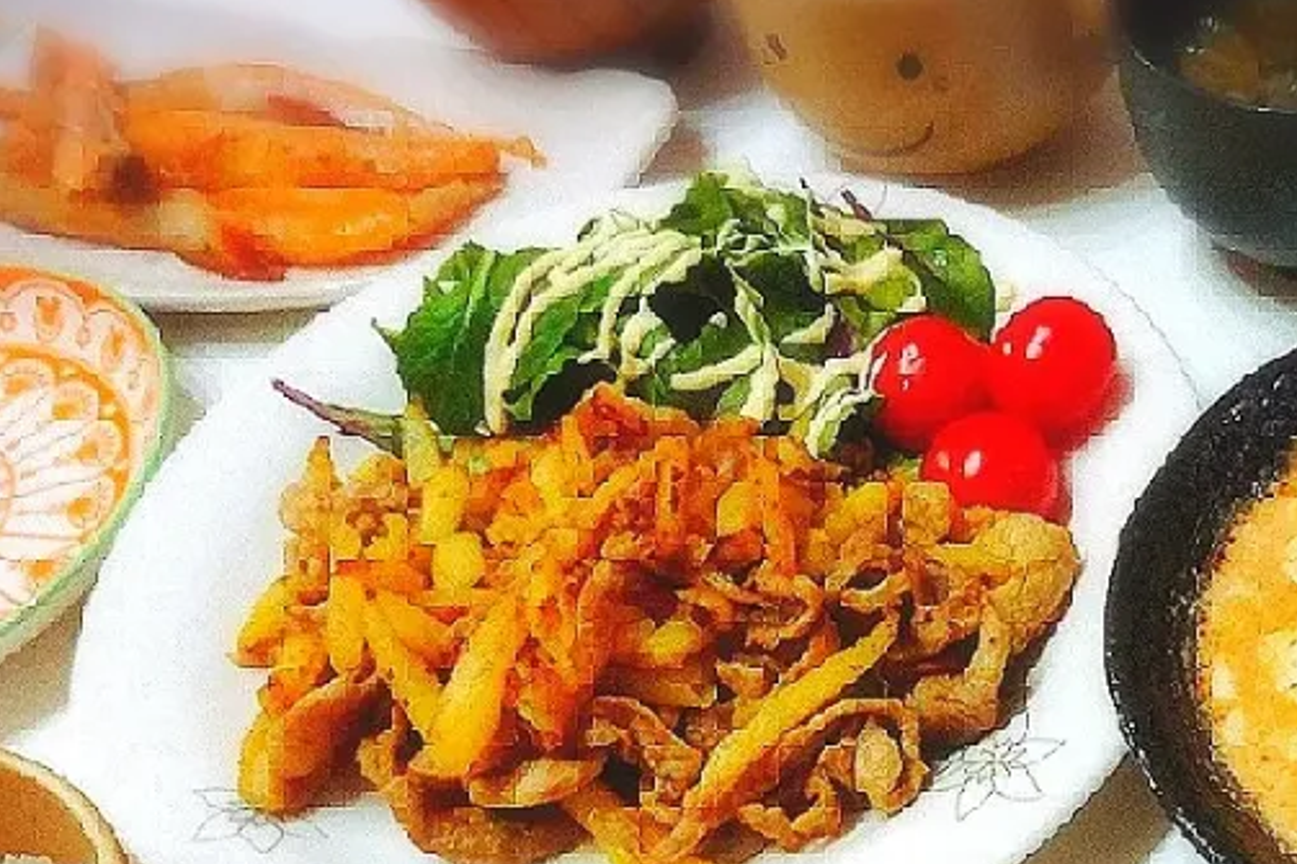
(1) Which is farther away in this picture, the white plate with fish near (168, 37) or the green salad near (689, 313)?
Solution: That's the white plate with fish.
